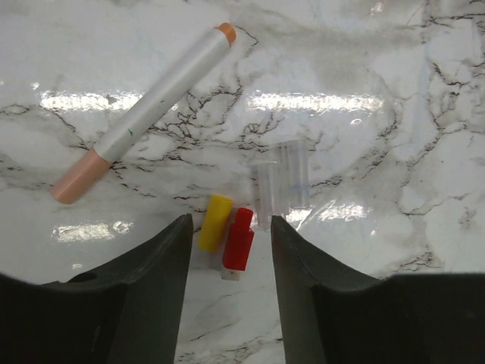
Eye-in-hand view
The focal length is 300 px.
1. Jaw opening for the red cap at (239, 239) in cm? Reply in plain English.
For the red cap at (239, 239), the width is 1.4 cm.
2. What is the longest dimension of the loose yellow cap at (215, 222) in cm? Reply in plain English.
Judging from the image, the loose yellow cap at (215, 222) is about 3.2 cm long.
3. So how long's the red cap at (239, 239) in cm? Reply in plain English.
Lengthwise, the red cap at (239, 239) comes in at around 3.5 cm.
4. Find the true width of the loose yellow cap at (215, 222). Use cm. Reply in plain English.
For the loose yellow cap at (215, 222), the width is 1.3 cm.
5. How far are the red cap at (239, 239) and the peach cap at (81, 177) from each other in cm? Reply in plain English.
As the crow flies, the red cap at (239, 239) to the peach cap at (81, 177) is 8.7 cm.
